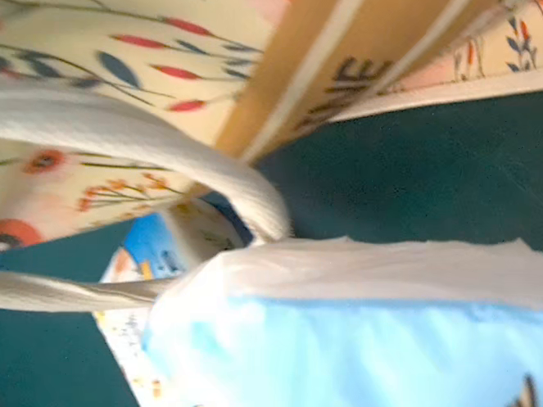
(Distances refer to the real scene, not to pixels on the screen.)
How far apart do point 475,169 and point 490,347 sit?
0.246 m

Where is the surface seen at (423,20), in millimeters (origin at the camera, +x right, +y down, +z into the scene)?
(62, -69, 219)

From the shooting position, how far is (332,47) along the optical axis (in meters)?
0.212

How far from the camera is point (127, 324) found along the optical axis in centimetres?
35.1

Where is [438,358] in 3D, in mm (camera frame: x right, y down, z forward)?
(19, 16, 58)

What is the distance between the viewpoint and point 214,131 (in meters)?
0.236

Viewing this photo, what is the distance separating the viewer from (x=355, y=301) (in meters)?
0.066

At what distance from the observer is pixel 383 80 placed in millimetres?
256

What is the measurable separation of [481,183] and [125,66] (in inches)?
6.95

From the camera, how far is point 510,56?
28.0cm

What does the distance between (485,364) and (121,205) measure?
226 mm

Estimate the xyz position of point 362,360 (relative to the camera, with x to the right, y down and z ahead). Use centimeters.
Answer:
(1.1, 1.7, 6.3)

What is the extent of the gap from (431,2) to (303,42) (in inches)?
2.10

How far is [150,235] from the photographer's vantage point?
13.97 inches

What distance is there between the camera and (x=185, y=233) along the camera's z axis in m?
0.339

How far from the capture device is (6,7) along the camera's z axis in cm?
17.6
